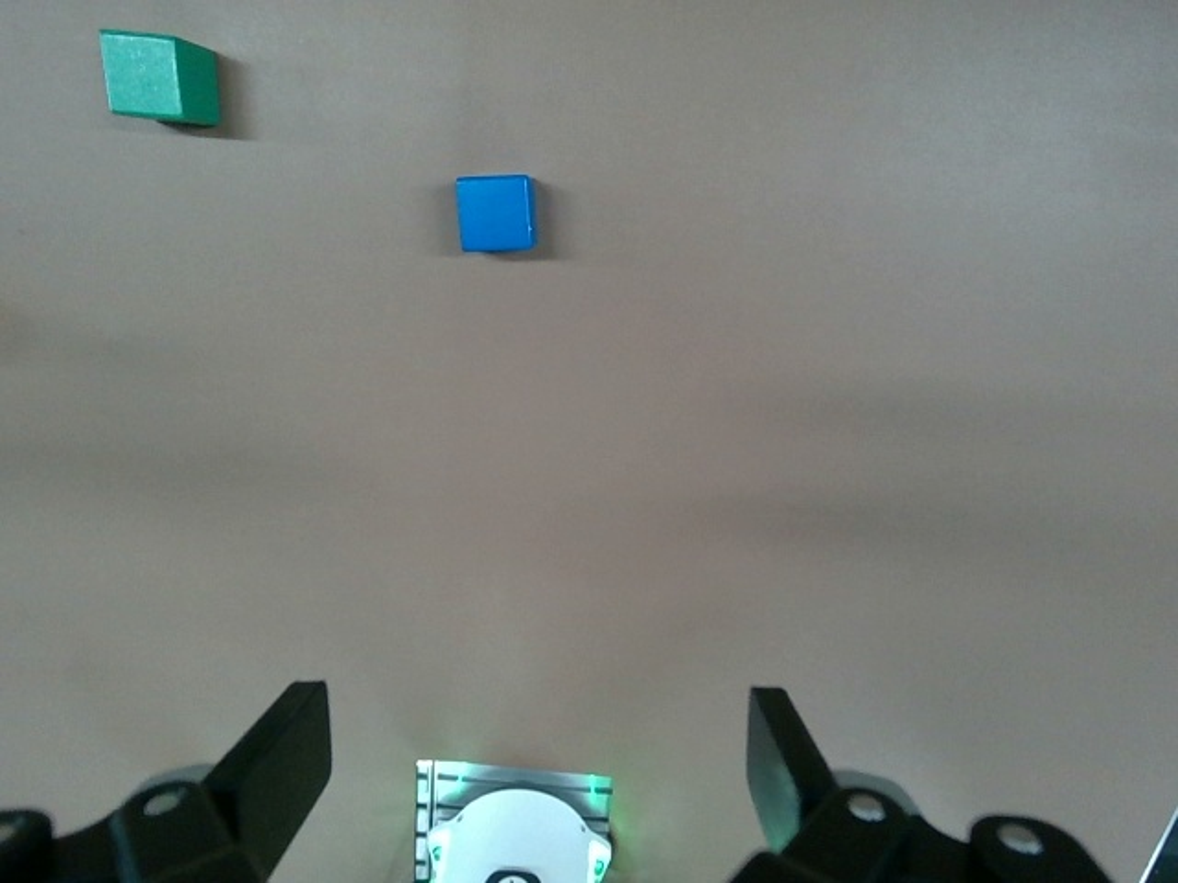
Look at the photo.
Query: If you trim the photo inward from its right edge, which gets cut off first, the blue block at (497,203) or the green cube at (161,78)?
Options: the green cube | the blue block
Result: the blue block
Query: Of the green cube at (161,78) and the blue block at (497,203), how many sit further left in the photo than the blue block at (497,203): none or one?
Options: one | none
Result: one
